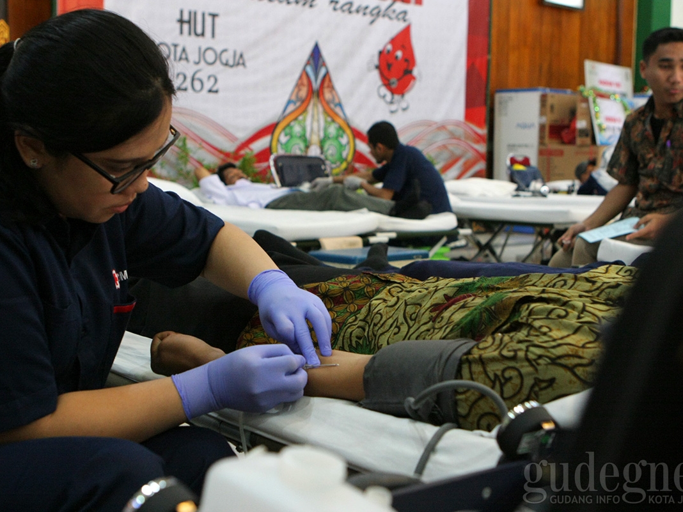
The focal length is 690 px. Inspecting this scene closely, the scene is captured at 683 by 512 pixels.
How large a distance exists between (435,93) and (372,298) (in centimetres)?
579

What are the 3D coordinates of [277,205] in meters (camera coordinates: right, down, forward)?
(-0.40, -0.31, 4.29)

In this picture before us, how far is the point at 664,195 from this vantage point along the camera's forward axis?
2837mm

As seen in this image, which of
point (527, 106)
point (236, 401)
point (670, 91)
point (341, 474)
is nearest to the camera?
point (341, 474)

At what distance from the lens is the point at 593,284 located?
4.37 feet

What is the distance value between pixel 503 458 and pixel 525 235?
6.95m

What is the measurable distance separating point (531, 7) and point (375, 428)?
7.82 metres

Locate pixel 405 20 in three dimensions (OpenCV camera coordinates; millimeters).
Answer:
(621, -2298, 6737)

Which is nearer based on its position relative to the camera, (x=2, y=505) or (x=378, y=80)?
(x=2, y=505)

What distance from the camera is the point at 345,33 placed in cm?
629

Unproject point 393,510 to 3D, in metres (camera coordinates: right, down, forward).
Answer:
(0.04, 0.19, 0.50)

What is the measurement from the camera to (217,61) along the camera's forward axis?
5366 mm

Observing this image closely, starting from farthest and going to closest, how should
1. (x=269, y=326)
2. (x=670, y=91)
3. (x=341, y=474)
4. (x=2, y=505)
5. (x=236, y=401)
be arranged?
(x=670, y=91)
(x=269, y=326)
(x=236, y=401)
(x=2, y=505)
(x=341, y=474)

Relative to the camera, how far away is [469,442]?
0.93 m

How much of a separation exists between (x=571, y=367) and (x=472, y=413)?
16 centimetres

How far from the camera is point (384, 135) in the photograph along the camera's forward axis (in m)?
4.79

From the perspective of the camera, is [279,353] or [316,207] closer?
[279,353]

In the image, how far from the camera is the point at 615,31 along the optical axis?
9057 millimetres

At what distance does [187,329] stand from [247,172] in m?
3.99

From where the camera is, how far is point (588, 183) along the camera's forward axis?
17.6ft

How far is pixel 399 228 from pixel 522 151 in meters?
4.07

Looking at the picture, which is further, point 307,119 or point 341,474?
point 307,119

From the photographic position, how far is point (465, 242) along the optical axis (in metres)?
5.25
